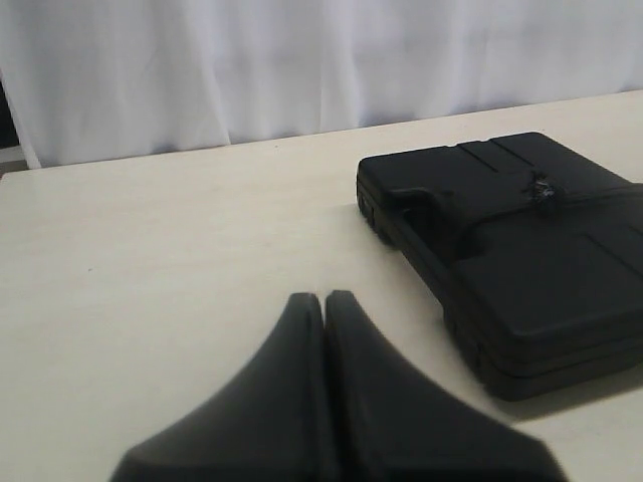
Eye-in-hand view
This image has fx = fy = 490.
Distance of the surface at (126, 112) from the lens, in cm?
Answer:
~62.5 cm
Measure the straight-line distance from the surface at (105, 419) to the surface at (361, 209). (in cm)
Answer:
~29.6 cm
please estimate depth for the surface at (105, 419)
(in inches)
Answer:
~12.5 in
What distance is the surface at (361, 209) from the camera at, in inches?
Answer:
~20.1 in
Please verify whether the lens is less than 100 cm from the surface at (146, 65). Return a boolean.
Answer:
true
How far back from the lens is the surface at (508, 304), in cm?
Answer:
~30.3 cm
